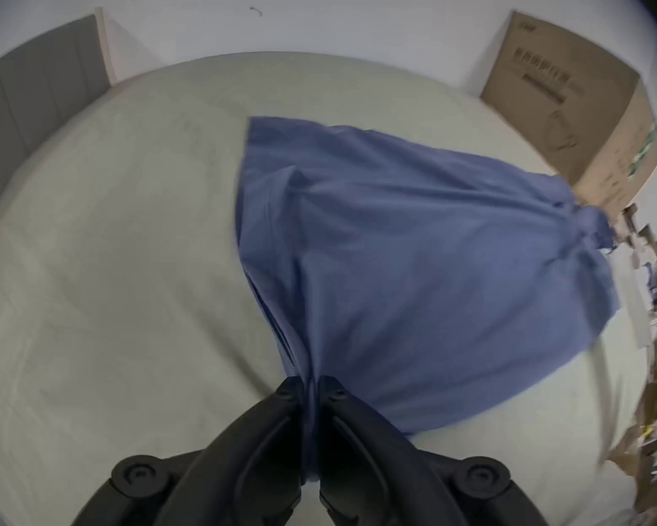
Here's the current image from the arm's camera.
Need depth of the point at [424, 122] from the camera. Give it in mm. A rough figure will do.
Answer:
346
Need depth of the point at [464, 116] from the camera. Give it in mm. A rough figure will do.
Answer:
450
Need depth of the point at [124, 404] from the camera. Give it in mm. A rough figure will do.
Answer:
89
